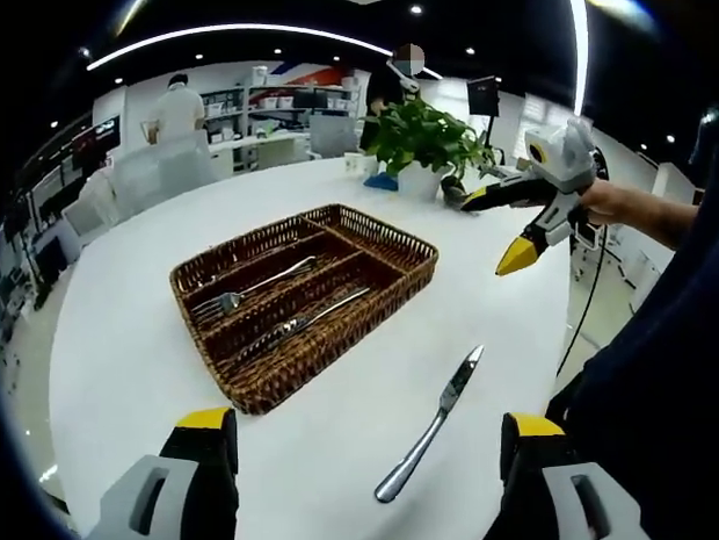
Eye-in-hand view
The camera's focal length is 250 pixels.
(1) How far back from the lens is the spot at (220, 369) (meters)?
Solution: about 0.22m
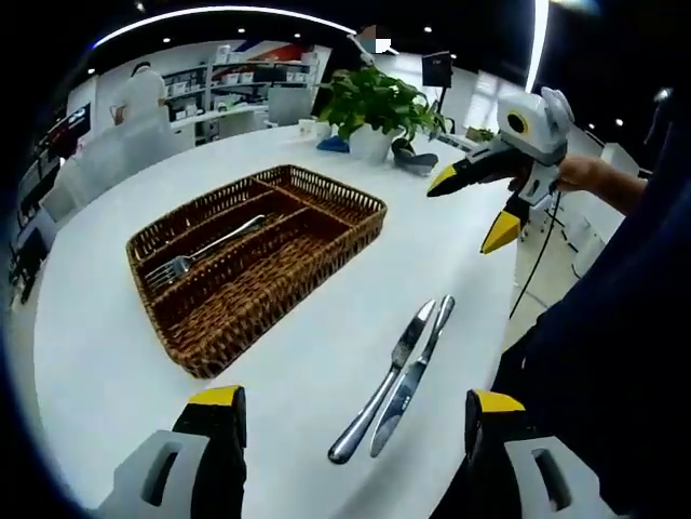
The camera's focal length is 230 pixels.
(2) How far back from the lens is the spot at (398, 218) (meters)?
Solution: about 0.43m
